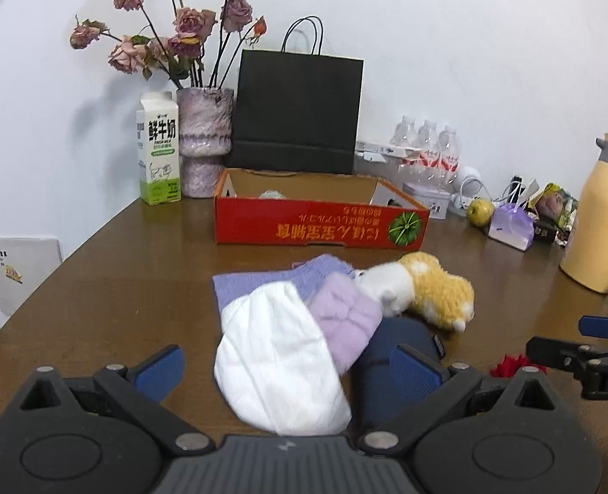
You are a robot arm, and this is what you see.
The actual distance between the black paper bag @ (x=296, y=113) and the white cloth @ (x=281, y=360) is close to 53.6 centimeters.
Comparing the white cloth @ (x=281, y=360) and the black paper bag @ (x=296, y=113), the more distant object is the black paper bag.
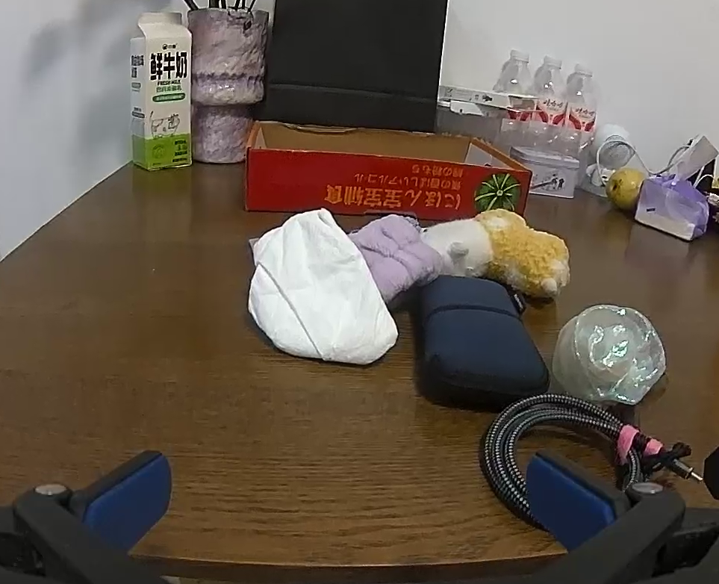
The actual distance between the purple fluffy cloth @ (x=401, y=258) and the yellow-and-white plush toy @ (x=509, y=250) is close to 11.9 centimeters.
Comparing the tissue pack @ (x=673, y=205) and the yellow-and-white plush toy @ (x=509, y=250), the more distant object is the tissue pack.
